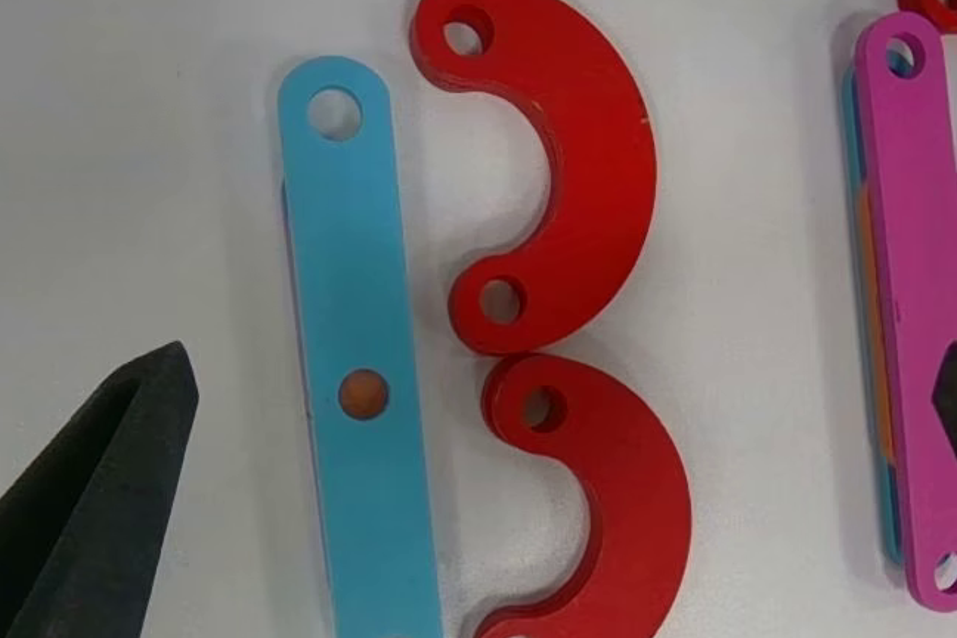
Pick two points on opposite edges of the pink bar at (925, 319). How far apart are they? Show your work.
Real size ≈ 13.0 cm
Edge pixels: (895, 13), (954, 608)
Size in the image = √((954 - 895)² + (608 - 13)²) = 598 px
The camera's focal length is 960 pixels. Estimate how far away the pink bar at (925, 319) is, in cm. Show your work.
Depth = focal length × real size / size in the image = 960 × 13.0 / 598 = 20.9 cm
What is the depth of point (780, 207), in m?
0.207
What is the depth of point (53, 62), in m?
0.168
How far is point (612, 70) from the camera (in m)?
0.187
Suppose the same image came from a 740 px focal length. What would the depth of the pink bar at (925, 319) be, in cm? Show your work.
Depth = focal length × real size / size in the image = 740 × 13.0 / 598 = 16.1 cm
